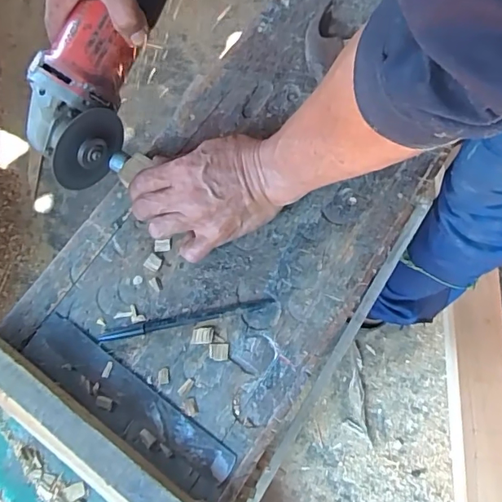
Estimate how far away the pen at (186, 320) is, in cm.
42.6
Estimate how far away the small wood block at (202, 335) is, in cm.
42.6
